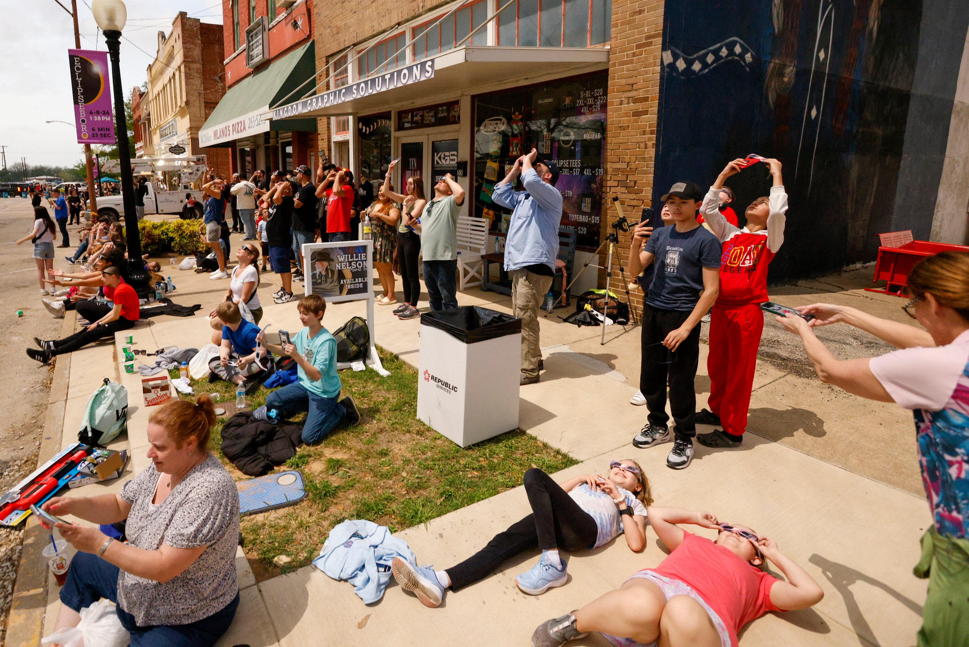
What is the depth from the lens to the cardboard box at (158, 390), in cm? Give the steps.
Edge pixels: (156, 376), (156, 405)
Physical size across the view ≈ 26.9 cm
Apparent size = 405 − 376 = 29 px
Focal length ≈ 600 px
Distance from the camera = focal length × physical size ÷ apparent size = 600 × 26.9 ÷ 29 = 556.6 cm
